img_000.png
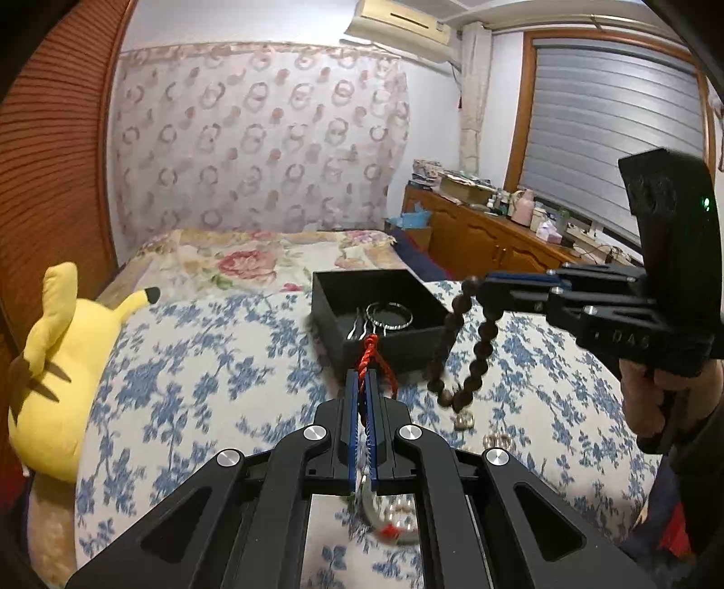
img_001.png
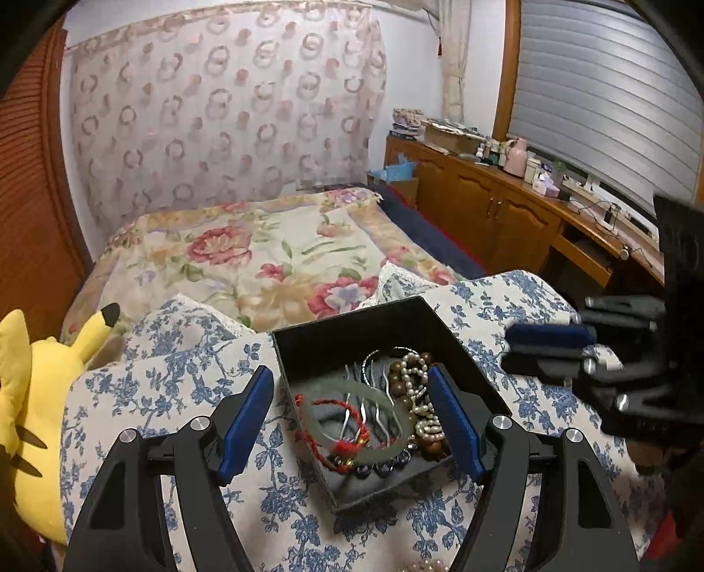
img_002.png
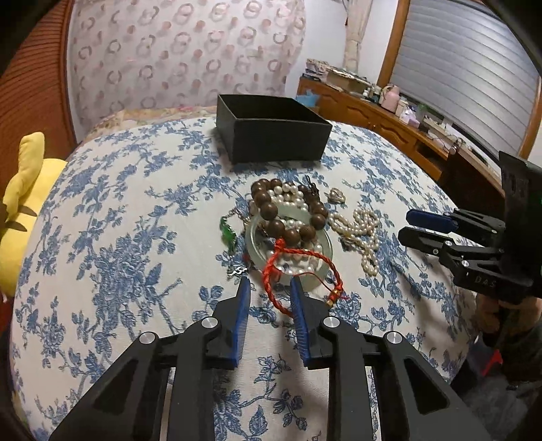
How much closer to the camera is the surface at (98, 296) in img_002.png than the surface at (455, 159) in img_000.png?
6.5 feet.
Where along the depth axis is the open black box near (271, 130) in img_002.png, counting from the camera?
0.7 feet.
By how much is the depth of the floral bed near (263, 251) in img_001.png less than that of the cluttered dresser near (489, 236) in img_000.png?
2.1 feet.
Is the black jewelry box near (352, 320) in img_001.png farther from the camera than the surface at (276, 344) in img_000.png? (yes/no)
No.
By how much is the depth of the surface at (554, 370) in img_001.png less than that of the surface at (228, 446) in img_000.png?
0.3 feet.
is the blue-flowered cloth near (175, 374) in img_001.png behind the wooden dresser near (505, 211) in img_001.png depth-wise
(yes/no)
No.
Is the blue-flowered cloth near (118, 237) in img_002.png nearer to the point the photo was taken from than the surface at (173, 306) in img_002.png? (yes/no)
No.
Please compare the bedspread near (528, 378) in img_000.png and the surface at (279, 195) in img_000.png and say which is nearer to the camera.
The bedspread near (528, 378) in img_000.png.
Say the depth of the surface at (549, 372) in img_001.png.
0.3 feet.
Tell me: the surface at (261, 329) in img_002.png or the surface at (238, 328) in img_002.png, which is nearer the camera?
The surface at (238, 328) in img_002.png.
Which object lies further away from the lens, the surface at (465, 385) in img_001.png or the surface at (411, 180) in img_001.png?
The surface at (411, 180) in img_001.png.
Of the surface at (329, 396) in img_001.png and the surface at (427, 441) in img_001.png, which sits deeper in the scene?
The surface at (329, 396) in img_001.png.
